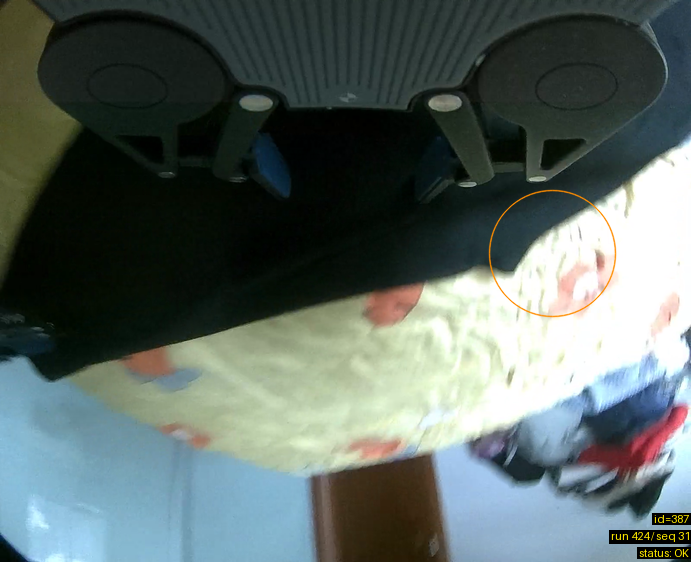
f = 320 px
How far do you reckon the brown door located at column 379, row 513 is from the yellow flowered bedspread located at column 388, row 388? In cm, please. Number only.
220.9
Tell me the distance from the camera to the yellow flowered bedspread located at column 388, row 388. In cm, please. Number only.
34.0
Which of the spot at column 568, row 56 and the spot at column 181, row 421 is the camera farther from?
spot at column 181, row 421
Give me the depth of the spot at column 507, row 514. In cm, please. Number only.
148.9
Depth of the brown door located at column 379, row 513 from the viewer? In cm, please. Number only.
183.5
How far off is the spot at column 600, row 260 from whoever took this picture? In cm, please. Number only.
22.9
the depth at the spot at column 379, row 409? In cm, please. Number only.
37.8
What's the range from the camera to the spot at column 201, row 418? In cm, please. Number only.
37.4
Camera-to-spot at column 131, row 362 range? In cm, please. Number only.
27.4
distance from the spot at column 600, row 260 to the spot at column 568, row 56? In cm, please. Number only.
27.2
